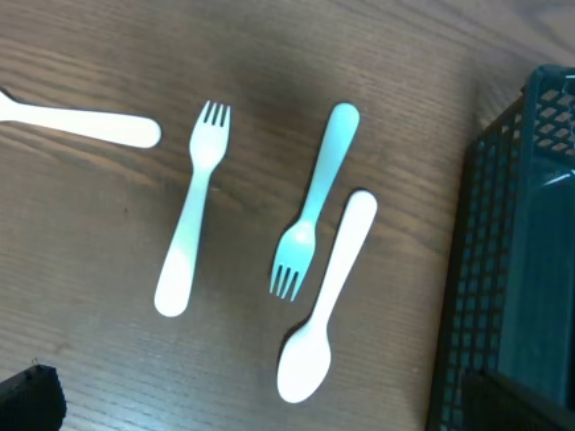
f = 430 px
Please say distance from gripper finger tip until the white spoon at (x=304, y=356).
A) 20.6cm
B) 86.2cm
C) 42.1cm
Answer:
A)
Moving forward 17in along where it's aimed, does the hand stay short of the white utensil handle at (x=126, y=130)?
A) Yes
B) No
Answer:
B)
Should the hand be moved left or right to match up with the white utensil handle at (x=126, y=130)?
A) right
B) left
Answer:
B)
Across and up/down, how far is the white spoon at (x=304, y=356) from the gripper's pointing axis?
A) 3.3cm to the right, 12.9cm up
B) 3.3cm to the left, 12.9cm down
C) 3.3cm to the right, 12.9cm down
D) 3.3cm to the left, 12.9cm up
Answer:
C)
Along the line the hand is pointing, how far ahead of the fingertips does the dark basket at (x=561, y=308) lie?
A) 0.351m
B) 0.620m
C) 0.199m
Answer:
C)
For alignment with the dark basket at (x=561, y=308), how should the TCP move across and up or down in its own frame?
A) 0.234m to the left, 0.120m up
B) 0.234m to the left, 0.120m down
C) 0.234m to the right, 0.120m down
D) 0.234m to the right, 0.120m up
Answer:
C)
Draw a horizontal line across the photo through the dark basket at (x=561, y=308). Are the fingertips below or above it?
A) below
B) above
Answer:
A)
